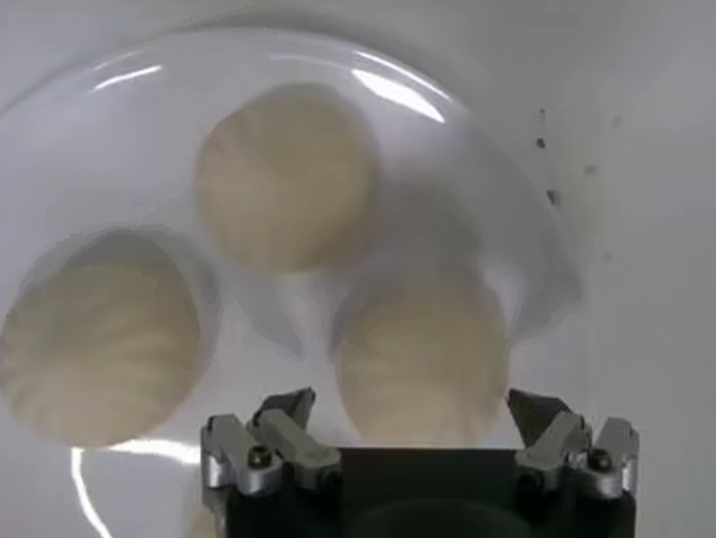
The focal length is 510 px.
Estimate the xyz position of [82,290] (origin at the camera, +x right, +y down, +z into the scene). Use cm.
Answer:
(-12.3, 1.0, 23.6)

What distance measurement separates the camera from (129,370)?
23.4cm

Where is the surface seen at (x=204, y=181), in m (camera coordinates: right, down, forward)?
(-0.072, -0.041, 0.246)

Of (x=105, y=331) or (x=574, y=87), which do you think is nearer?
(x=105, y=331)

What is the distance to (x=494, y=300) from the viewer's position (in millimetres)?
256

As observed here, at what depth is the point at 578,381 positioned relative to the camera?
0.260 meters

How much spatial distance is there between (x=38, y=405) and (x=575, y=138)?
29.1 centimetres

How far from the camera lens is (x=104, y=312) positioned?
23.5 cm

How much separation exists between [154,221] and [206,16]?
0.345 feet

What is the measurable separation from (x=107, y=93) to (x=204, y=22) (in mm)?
60

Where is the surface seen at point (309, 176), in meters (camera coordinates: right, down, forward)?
(-0.023, -0.044, 0.247)

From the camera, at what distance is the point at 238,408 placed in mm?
253

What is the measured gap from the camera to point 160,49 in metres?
0.252

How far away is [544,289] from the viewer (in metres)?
0.259

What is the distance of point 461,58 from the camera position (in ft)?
0.879

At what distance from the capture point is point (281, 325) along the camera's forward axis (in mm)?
250

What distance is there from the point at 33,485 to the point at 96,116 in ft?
0.550

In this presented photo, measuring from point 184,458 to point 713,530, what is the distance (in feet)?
0.932

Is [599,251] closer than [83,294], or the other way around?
[83,294]

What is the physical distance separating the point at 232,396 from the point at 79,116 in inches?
5.71
